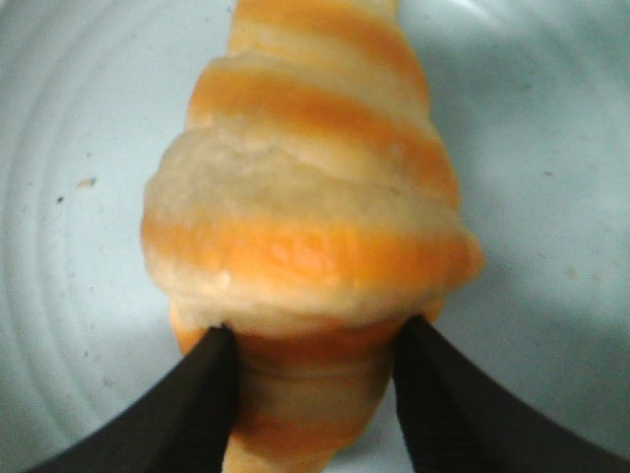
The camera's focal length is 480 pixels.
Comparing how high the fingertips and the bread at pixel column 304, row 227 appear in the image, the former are lower.
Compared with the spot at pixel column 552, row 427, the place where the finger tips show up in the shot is higher.
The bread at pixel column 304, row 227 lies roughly 1.6 in from the fingertips.
